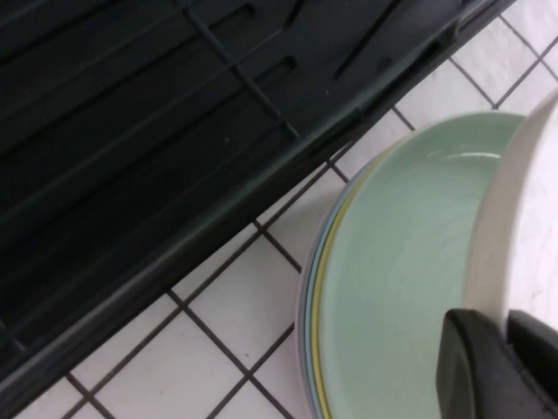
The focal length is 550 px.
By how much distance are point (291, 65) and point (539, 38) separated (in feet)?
0.516

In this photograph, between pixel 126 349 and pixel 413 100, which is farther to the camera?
pixel 413 100

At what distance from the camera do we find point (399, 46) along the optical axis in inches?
10.83

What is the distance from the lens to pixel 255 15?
255 mm

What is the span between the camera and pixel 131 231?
8.26 inches

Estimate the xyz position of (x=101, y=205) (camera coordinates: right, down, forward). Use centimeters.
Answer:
(-6.7, -0.2, 20.9)

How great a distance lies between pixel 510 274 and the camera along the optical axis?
0.321 ft

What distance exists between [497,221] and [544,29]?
0.258m

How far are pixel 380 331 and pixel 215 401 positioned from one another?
0.070 meters

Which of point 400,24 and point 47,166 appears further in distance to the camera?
point 400,24

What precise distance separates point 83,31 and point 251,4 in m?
0.076

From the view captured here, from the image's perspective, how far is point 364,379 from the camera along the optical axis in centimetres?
21.3

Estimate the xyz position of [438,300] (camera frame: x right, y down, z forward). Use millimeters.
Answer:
(68, 39, 234)

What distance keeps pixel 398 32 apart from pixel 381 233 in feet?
0.364

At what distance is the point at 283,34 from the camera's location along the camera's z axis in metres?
0.256

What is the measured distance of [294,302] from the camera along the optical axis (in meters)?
0.226

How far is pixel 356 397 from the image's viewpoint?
209mm

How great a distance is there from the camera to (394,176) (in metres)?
0.225

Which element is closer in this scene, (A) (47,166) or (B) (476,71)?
(A) (47,166)

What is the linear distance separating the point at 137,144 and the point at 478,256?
0.488 ft

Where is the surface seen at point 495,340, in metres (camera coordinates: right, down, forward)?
(0.038, 0.023, 0.098)
